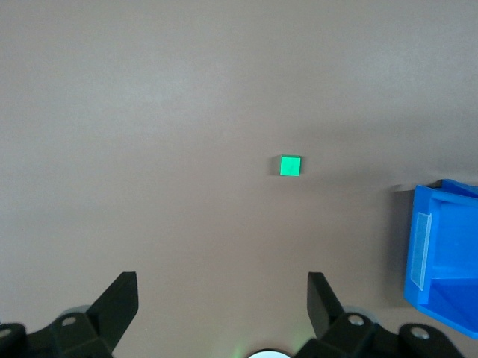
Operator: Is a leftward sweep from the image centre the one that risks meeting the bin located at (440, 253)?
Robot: No
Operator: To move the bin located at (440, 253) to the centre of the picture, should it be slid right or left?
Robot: Left
